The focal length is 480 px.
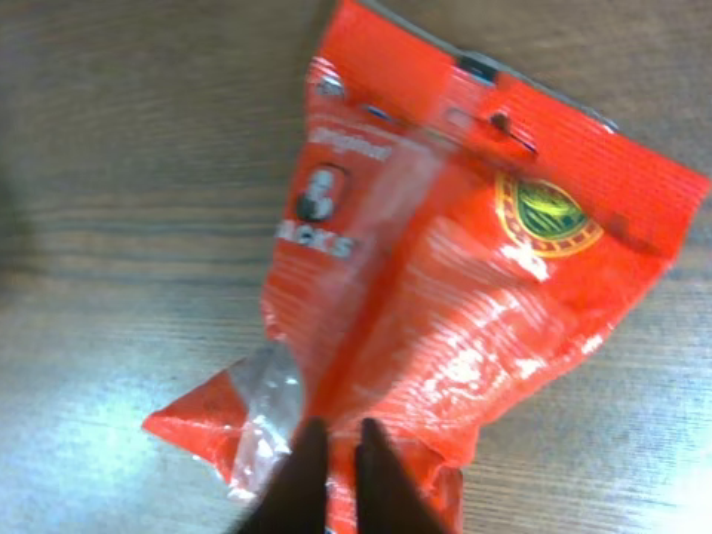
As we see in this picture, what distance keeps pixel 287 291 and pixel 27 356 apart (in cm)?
18.1

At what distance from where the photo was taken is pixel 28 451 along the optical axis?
24.2 centimetres

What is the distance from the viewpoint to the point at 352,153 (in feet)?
0.432

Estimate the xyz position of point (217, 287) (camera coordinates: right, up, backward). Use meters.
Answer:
(-0.055, -0.008, -0.189)

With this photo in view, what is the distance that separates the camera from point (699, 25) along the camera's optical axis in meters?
0.129

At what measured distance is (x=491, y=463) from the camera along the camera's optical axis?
165mm

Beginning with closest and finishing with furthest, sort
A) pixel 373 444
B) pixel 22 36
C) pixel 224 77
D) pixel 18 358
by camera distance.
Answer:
1. pixel 373 444
2. pixel 224 77
3. pixel 22 36
4. pixel 18 358

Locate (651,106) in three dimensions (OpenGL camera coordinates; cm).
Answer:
(8.2, 4.5, -13.5)

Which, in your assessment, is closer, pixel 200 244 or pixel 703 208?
pixel 703 208

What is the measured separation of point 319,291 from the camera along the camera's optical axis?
0.413ft

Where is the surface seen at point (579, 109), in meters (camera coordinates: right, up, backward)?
(0.064, 0.045, -0.140)

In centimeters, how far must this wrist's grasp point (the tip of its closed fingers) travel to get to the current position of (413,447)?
4.0

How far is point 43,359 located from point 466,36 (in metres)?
0.233

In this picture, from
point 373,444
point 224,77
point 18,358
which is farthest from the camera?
point 18,358

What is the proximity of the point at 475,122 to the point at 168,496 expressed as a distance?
20.4cm

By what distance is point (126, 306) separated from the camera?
0.675 feet

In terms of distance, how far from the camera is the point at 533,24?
0.462ft

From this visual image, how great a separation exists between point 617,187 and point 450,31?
2.67 inches

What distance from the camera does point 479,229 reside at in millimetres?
123

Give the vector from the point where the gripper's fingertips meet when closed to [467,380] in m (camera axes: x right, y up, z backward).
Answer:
(0.032, 0.006, -0.028)

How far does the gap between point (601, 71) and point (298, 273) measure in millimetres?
102

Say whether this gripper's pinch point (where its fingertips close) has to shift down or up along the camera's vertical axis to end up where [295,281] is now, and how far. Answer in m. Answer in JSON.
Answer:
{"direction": "up", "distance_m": 0.031}

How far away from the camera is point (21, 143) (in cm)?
21.1

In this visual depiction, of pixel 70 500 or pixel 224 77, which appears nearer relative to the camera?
pixel 224 77

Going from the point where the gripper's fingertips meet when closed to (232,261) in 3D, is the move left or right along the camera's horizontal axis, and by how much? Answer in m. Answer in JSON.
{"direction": "left", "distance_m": 0.045}

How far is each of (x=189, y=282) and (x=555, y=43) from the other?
6.05 inches

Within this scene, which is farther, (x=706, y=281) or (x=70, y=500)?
(x=70, y=500)
